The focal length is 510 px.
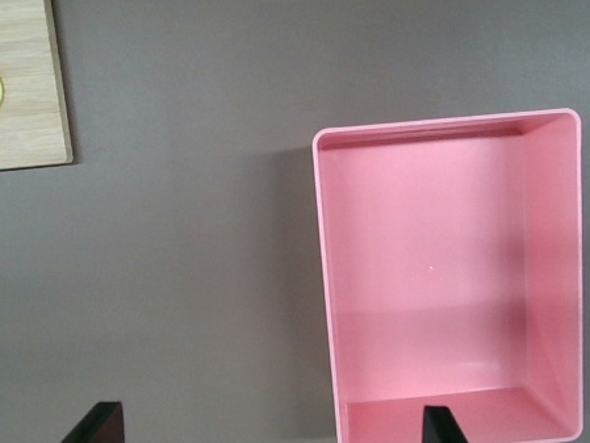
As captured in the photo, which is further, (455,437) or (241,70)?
(241,70)

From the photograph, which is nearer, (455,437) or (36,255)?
(455,437)

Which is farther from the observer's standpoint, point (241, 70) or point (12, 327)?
point (12, 327)

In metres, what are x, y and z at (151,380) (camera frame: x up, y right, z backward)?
(-0.184, -0.165, -0.588)

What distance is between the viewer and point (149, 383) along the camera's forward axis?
58.8 centimetres

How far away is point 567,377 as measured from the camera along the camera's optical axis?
1.634ft

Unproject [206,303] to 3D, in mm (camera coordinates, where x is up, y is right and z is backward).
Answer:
(-92, -99, -575)

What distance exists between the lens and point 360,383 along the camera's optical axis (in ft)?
1.905

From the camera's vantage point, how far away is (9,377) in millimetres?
590

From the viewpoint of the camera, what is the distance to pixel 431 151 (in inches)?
21.49

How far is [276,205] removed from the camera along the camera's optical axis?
559 millimetres

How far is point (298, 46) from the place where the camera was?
0.537m

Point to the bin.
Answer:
(447,128)

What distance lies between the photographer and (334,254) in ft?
1.843

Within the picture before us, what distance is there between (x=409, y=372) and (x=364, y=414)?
0.070 m

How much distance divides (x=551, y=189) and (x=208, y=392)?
0.433 metres

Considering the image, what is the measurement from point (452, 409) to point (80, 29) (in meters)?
0.569

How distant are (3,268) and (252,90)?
0.341 m
